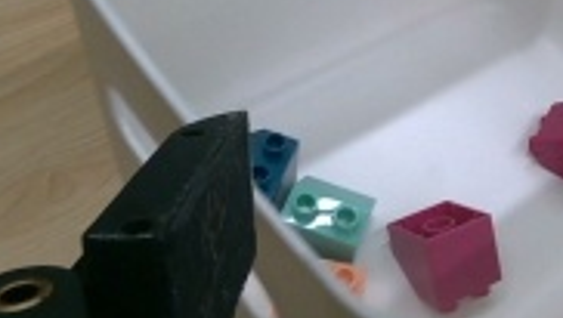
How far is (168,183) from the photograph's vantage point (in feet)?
0.27

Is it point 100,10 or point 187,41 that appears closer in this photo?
point 100,10

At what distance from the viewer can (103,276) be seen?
0.07 meters

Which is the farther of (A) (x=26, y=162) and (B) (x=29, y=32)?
(B) (x=29, y=32)

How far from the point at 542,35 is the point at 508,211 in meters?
0.12

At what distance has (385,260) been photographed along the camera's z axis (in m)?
0.28

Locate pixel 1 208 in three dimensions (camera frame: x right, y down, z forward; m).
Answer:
(-0.111, 0.019, 0.290)

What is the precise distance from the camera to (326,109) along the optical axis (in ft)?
1.05

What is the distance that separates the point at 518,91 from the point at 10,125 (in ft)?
0.80

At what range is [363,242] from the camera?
28.4 centimetres

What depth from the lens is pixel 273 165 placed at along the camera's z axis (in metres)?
0.27

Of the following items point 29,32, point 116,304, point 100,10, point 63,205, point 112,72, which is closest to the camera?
point 116,304

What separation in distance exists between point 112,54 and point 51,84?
0.18m

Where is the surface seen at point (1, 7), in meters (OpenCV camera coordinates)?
(-0.137, -0.076, 0.352)

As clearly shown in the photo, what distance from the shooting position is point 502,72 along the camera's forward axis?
0.35 metres

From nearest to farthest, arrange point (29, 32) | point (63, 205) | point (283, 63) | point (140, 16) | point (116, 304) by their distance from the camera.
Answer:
point (116, 304) → point (140, 16) → point (63, 205) → point (283, 63) → point (29, 32)

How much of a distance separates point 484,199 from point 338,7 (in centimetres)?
11.2

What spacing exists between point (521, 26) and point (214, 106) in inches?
7.10

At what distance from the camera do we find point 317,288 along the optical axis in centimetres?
12.4

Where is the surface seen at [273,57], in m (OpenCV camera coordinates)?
(-0.003, -0.047, 0.310)

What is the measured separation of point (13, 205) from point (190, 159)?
22.7 cm

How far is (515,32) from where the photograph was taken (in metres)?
0.36
